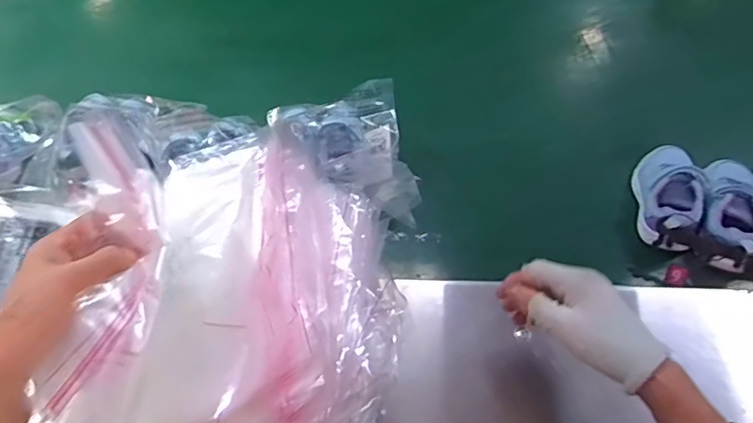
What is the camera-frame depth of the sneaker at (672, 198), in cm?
69.7
